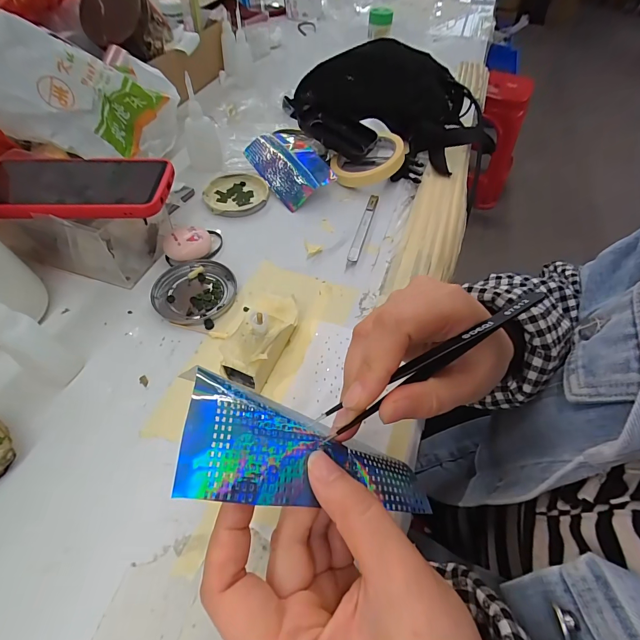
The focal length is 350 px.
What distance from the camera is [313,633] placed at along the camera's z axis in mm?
126

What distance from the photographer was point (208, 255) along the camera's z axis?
0.381 m

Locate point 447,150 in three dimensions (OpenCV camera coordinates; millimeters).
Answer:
(185, -246, 507)

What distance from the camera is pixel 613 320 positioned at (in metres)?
0.221

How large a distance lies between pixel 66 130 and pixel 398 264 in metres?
0.397

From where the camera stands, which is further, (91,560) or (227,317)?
(227,317)

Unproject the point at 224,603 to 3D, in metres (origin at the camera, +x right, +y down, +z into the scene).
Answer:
(-0.035, 0.104, 0.128)

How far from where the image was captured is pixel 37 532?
0.226m

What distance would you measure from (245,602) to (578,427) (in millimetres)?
206

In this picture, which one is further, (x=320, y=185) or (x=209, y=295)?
(x=320, y=185)

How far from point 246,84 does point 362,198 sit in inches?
18.59

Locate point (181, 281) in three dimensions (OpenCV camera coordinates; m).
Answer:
(-0.141, -0.039, 0.357)

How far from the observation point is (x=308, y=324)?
1.078ft

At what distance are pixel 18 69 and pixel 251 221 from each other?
0.262 metres

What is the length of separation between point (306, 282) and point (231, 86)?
56.2 cm

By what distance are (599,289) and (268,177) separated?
0.376m

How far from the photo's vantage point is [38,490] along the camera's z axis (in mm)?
239

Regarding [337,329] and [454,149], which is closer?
[337,329]

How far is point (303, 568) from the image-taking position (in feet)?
0.482

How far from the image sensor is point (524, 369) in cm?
23.5

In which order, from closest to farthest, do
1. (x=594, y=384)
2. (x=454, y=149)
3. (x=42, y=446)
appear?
1. (x=594, y=384)
2. (x=42, y=446)
3. (x=454, y=149)

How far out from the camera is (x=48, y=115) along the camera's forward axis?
37.3cm

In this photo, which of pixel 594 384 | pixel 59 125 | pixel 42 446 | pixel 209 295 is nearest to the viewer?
pixel 594 384
